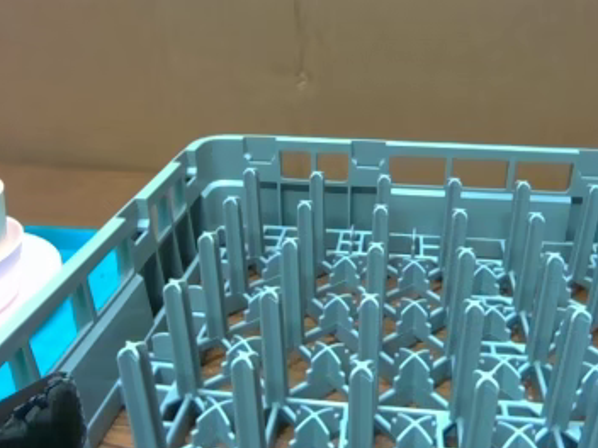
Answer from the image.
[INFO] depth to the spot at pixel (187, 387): 32.7 cm
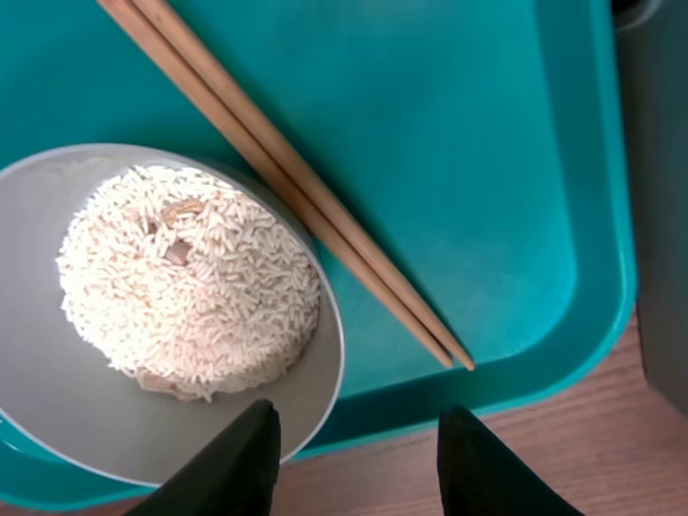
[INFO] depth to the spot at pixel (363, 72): 15.0 cm
